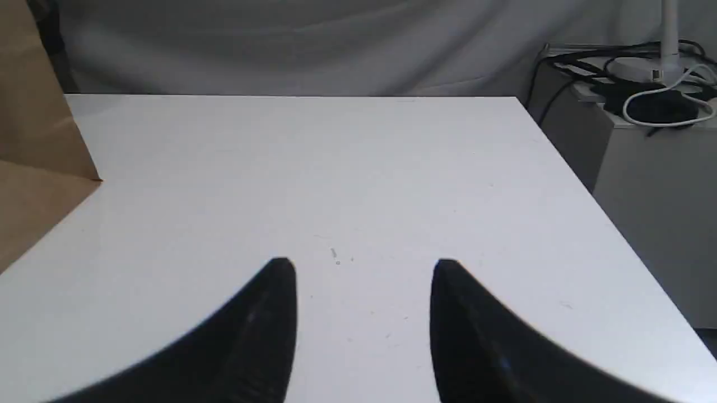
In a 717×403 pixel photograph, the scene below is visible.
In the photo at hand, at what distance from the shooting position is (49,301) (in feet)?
1.100

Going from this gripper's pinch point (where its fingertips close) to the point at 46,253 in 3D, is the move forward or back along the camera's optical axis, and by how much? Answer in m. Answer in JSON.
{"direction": "forward", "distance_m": 0.253}

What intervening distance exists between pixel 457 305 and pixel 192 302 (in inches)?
11.27

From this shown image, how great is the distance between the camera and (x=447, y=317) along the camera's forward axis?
101 millimetres

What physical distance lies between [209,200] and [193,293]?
0.118 metres

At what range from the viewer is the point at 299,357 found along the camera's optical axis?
31.0 cm

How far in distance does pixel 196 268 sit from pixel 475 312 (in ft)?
1.040

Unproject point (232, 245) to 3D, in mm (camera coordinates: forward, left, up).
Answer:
(398, 100, -44)

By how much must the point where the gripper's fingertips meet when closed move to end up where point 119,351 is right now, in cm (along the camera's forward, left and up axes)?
(18.4, 14.7, -7.2)

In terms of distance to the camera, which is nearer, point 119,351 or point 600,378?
point 600,378

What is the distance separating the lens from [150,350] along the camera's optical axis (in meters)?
0.308

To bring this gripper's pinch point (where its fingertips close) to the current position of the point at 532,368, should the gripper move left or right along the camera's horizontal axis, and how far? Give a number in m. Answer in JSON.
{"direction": "right", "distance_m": 0.022}

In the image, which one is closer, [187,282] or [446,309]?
[446,309]

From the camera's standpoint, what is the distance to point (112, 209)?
426 mm

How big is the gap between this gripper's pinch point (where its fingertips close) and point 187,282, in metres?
0.272

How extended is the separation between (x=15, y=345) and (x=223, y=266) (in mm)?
134

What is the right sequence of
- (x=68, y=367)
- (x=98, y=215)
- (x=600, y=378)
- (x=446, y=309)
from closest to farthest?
(x=600, y=378) < (x=446, y=309) < (x=68, y=367) < (x=98, y=215)

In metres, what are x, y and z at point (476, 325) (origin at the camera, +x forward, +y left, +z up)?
(0.085, -0.020, -0.023)

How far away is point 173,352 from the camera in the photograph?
74mm

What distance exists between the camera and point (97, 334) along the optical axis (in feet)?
1.034

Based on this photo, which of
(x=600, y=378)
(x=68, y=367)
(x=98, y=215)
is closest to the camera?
(x=600, y=378)

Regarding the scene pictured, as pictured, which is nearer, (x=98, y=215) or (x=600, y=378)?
(x=600, y=378)

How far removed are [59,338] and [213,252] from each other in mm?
115

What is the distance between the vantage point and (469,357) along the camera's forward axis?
86 mm

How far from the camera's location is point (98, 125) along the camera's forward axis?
0.554 meters

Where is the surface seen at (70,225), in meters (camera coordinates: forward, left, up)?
(0.404, 0.231, -0.029)

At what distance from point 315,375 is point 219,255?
0.436ft
